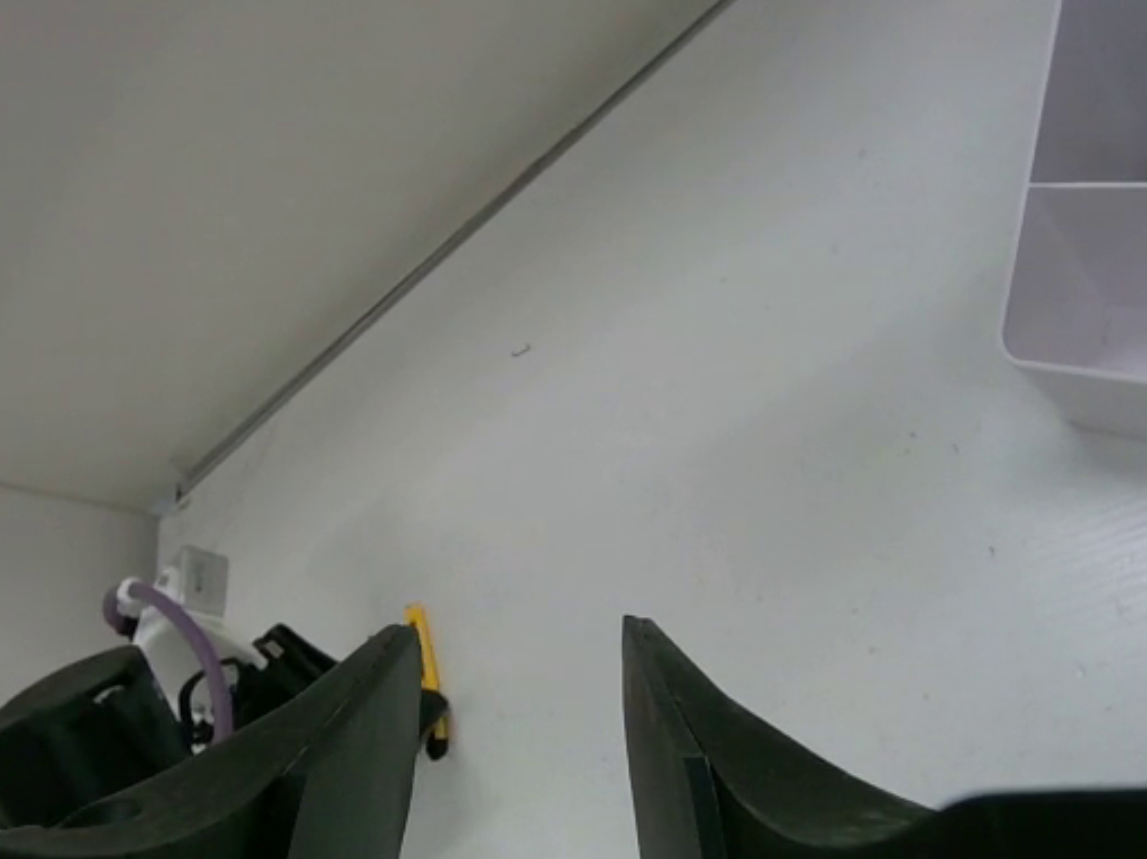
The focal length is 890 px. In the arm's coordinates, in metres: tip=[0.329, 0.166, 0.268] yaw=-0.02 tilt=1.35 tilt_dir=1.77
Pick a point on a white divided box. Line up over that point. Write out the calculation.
White divided box: pixel (1136, 321)
Going straight down, the gripper lands at: (1032, 762)
Error right in the picture: about 0.068 m
Error up in the picture: about 0.140 m
Picture right, in the arm's axes = (cos(yaw), sin(yaw)) = (cos(-0.02), sin(-0.02)) = (1.000, -0.020)
Picture up, in the arm's axes = (-sin(yaw), cos(yaw)) = (0.020, 1.000)
Move = error right * picture right + error up * picture up = 0.068 * (1.000, -0.020) + 0.140 * (0.020, 1.000) = (0.071, 0.139) m
New position = tip + move = (0.329, 0.166) + (0.071, 0.139) = (0.400, 0.305) m
Distance to move = sqrt(0.071^2 + 0.139^2) = 0.156 m
Lined up before moving (within 0.02 m)? 0.156 >= 0.02, so no
